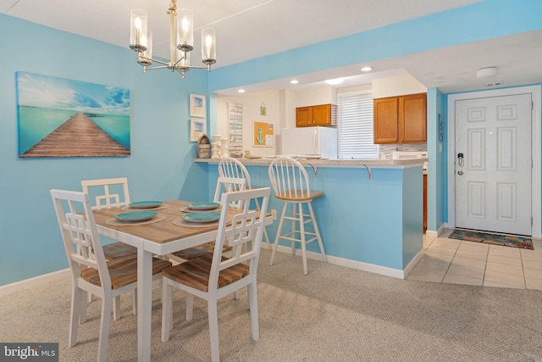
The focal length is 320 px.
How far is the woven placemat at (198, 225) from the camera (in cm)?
183.2
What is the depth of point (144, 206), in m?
2.344
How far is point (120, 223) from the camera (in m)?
1.893
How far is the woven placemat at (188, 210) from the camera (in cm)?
224.9
